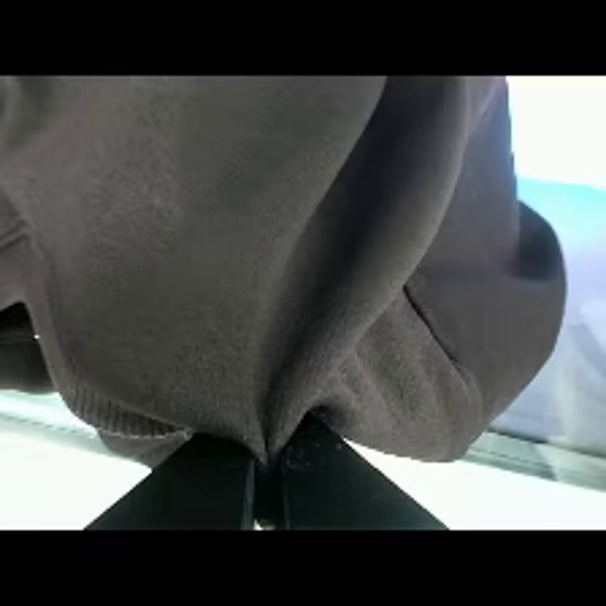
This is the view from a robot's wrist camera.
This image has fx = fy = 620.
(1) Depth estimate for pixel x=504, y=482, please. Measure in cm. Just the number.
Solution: 39.1
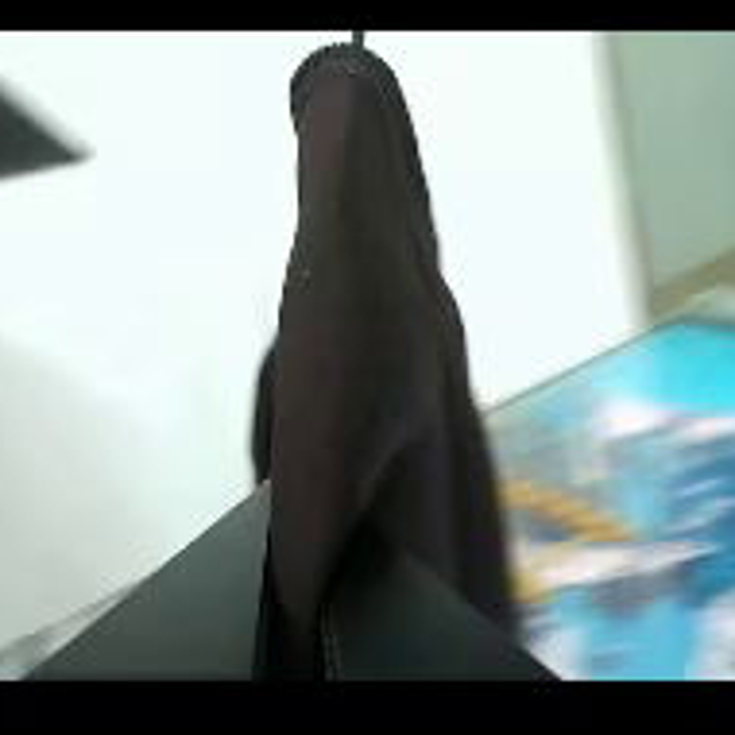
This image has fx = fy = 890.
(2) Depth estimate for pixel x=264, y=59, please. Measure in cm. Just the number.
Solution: 104.1
